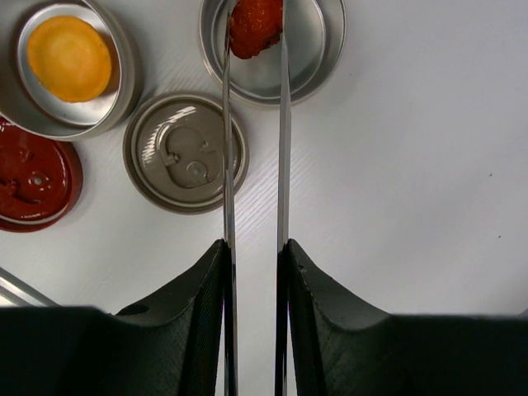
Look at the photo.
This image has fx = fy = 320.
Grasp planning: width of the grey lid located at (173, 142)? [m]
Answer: 0.090 meters.
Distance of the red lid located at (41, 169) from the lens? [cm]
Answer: 30.5 centimeters.
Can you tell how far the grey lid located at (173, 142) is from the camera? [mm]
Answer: 307 millimeters.
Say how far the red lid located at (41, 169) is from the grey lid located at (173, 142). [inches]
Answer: 5.1 inches.
